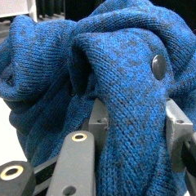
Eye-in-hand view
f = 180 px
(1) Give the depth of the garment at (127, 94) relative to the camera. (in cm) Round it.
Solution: Around 7 cm.
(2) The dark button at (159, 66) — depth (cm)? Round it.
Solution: I'd estimate 9 cm.
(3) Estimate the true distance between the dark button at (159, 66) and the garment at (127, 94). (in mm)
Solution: Close to 23 mm.
